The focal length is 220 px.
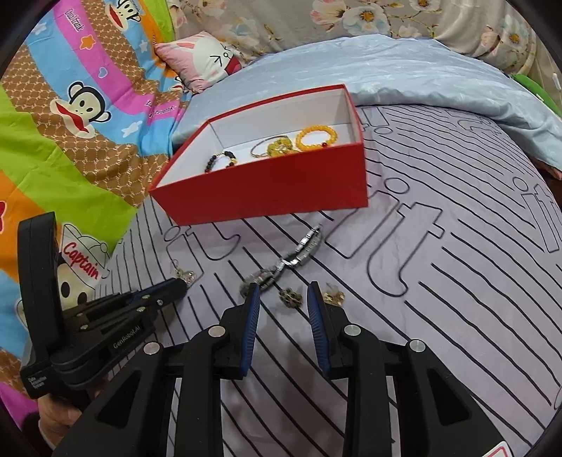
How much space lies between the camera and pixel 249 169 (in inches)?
6.67

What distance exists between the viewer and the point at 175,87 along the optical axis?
603mm

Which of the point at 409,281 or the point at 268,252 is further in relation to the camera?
the point at 268,252

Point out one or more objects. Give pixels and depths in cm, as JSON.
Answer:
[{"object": "watch", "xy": [299, 251], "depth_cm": 17.6}, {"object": "red box", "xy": [267, 197], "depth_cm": 19.5}, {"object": "bronze earring", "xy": [290, 297], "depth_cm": 15.0}]

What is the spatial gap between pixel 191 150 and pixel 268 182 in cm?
17.8

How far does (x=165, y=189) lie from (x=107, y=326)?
154 mm

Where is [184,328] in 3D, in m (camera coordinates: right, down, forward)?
(-0.089, 0.083, 0.172)

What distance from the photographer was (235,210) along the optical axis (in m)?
0.217

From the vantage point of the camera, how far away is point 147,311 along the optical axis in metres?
0.129

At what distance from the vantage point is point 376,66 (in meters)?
0.375

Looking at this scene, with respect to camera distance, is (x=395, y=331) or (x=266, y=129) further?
(x=266, y=129)

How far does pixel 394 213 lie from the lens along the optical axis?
6.78 inches

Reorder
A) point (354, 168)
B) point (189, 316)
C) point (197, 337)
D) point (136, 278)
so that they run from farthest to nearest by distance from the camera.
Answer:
1. point (136, 278)
2. point (189, 316)
3. point (354, 168)
4. point (197, 337)

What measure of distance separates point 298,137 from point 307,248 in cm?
18.6

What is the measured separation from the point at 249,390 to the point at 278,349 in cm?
3.9

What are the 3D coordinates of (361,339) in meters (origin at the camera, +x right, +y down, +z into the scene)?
(0.029, 0.038, 0.070)

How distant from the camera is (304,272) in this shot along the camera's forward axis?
171 mm

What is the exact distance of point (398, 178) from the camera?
0.193 meters
